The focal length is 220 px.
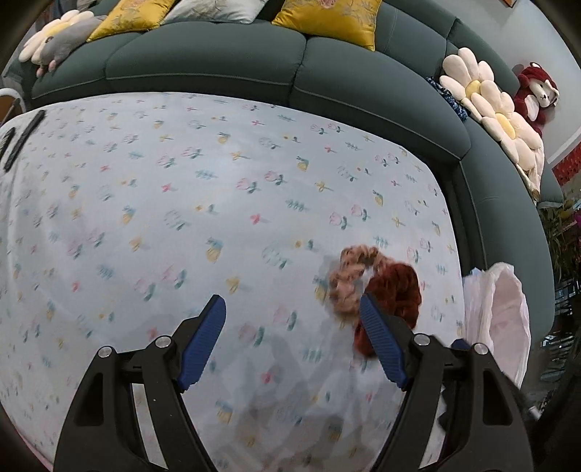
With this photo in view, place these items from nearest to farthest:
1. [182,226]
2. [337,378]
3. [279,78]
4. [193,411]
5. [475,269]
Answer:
[193,411], [337,378], [182,226], [475,269], [279,78]

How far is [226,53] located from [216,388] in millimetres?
740

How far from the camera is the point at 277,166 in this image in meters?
0.233

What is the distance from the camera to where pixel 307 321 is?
17.5 cm

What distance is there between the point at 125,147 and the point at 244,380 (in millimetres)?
279

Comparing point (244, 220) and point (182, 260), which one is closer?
point (182, 260)

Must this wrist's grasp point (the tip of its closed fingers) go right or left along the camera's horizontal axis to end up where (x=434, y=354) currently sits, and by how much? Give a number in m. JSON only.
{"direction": "right", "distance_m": 0.054}

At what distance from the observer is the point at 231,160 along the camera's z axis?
223 mm

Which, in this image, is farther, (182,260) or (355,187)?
(355,187)

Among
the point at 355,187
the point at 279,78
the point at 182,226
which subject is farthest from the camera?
the point at 279,78

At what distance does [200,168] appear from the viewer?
210 millimetres

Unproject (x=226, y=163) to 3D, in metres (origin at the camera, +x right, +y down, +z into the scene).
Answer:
(-0.068, -0.076, 0.220)

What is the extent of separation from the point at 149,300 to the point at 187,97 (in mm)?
277

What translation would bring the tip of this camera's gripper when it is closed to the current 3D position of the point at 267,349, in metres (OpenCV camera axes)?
(-0.019, 0.054, 0.029)

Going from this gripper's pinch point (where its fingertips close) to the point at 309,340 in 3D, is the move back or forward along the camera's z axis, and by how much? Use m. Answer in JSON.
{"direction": "forward", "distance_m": 0.038}

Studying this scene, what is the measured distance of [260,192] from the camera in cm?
21.5

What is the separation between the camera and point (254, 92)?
1.840 feet

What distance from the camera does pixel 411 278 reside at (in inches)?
6.85

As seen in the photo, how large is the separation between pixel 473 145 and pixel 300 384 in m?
0.969

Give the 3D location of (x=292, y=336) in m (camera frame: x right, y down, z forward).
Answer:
(0.000, 0.081, 0.167)

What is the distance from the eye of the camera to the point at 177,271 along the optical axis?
16.6 cm

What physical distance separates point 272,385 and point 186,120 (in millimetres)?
302

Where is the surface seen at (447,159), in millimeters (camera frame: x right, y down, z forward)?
(596, -290, 669)

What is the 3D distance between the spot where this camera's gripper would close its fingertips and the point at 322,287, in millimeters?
67

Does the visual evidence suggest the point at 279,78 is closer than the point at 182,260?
No

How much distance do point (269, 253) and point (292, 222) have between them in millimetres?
38

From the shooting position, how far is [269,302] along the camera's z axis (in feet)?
0.574
